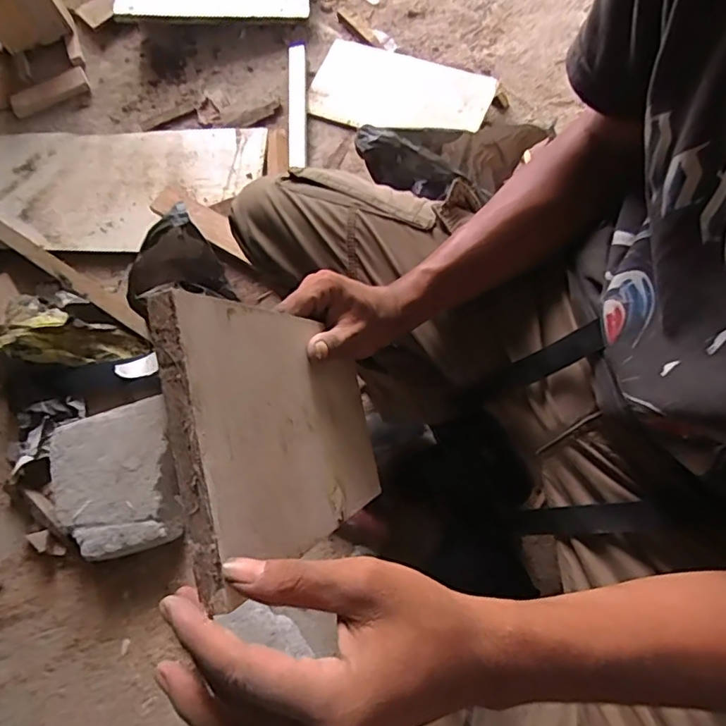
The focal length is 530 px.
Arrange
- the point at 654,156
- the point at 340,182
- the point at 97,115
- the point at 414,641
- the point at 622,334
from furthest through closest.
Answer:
the point at 97,115, the point at 340,182, the point at 622,334, the point at 654,156, the point at 414,641

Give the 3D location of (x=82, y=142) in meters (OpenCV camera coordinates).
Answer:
(-0.530, -0.415, 1.008)

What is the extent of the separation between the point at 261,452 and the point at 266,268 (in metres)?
0.360

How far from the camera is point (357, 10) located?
3.743ft

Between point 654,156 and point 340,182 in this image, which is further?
point 340,182

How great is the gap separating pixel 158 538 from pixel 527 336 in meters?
0.562

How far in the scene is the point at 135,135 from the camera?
1.013 m

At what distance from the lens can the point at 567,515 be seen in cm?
44.3

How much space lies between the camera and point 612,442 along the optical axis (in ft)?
1.412

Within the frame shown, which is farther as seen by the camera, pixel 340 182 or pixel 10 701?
pixel 10 701

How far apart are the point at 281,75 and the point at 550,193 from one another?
79.9 cm

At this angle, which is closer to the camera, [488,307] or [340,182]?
[488,307]

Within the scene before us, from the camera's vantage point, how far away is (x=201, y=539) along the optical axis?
0.794 ft

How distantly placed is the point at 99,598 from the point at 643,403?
29.12 inches

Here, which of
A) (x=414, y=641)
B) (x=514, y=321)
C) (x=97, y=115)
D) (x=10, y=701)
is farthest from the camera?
(x=97, y=115)

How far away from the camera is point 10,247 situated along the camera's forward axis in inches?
36.29

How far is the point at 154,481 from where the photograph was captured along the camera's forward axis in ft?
2.416

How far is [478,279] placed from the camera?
0.471 meters

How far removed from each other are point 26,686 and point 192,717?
26.73 inches

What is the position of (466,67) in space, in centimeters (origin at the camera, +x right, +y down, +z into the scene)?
(20.9, -59.9, 108.3)

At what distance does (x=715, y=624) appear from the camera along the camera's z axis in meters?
0.284

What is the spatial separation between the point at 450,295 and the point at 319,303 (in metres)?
0.123

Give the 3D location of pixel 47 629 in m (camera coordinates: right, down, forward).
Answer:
(-0.436, 0.368, 0.739)
